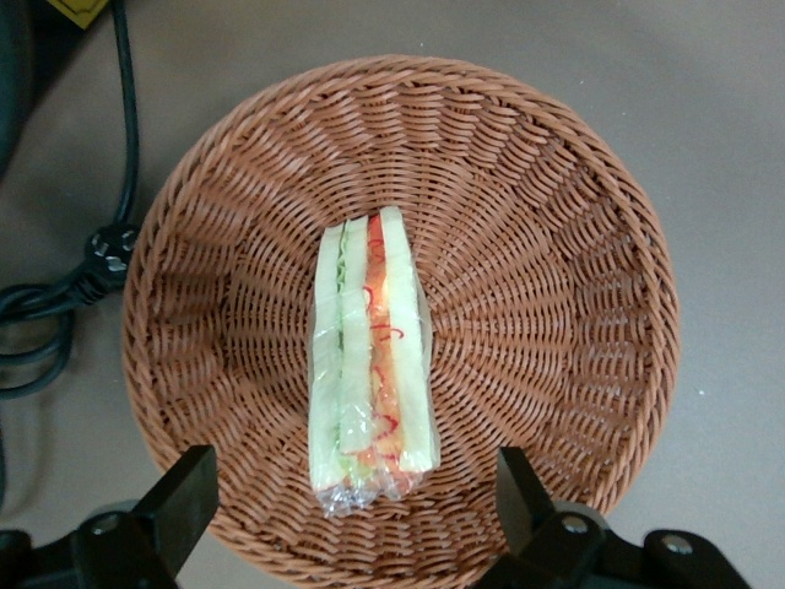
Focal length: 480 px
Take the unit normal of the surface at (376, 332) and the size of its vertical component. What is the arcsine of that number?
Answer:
47 deg
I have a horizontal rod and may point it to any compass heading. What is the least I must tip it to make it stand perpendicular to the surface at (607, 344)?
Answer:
28 deg
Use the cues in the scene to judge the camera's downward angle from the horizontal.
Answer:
87 deg
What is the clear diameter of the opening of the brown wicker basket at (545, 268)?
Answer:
269 mm
